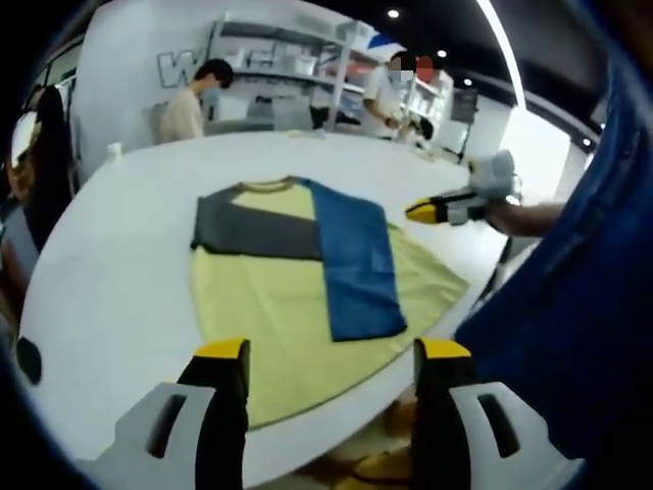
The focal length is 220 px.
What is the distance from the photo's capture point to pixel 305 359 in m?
0.184

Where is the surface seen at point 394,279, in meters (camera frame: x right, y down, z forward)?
(0.087, 0.047, 0.292)

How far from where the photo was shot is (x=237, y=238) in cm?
29.6

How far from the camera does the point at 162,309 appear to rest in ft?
0.600

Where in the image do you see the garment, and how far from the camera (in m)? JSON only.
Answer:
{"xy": [296, 276], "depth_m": 0.269}

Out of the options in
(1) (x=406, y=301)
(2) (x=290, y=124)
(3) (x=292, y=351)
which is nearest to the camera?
(3) (x=292, y=351)

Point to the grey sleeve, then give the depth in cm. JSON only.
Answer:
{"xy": [249, 226], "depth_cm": 32.7}

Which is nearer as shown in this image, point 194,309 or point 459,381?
point 459,381

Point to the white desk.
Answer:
(112, 296)

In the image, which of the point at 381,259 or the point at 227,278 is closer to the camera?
the point at 227,278

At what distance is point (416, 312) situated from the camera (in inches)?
10.05

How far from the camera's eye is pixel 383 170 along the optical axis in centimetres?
76.3

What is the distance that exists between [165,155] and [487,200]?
953 millimetres

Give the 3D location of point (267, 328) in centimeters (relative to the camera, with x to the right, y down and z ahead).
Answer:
(-6.5, 8.4, 20.3)

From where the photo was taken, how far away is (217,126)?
1.721 m

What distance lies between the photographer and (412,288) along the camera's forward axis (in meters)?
0.290

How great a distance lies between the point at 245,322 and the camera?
202mm

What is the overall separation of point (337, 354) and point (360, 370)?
0.092 ft

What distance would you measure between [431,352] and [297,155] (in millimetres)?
758

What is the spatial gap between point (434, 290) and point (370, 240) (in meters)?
0.131
